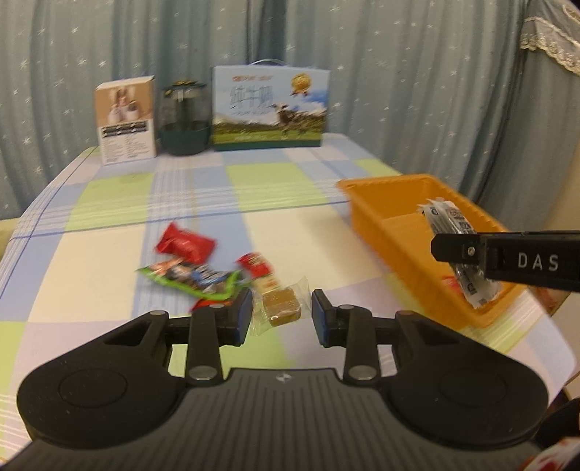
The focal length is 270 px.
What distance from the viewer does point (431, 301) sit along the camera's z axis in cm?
25.5

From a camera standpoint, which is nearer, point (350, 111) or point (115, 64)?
point (115, 64)

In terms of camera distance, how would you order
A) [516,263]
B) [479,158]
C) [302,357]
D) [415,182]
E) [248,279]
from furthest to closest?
[479,158], [415,182], [248,279], [302,357], [516,263]

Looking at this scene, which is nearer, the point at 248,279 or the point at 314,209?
the point at 248,279

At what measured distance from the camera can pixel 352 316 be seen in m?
0.097

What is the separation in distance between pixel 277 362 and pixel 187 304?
0.111 m

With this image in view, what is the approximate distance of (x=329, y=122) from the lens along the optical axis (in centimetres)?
83.8

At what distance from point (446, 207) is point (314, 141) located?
540mm

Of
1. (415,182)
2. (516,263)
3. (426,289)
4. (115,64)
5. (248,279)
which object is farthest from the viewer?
(115,64)

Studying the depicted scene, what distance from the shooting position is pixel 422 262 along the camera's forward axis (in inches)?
9.87

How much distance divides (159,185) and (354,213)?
341 millimetres

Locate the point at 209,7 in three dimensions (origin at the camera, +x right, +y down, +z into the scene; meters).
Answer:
(-0.210, -0.605, 0.510)

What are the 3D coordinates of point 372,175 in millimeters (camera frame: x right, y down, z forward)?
(180, -130, 565)

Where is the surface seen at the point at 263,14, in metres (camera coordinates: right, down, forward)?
(-0.071, -0.622, 0.578)

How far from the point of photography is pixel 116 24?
46.5cm

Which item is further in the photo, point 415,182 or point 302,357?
point 415,182

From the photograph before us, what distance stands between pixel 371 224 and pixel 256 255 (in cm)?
14.7

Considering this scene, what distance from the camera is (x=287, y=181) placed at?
1.644ft

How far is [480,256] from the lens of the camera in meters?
0.114

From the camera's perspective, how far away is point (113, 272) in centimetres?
27.9

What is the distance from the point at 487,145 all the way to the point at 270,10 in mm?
1165

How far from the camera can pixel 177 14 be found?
0.551 meters

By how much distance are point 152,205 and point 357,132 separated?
763 mm
